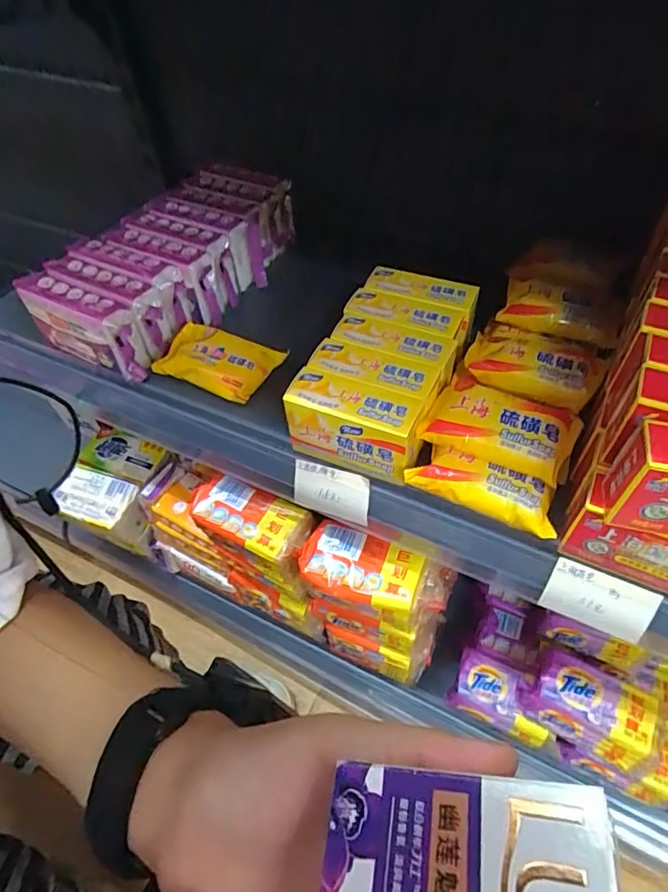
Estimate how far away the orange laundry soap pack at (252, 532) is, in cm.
50.6
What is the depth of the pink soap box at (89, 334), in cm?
46.8
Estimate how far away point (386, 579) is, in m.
0.44
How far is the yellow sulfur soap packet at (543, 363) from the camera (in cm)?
41.0
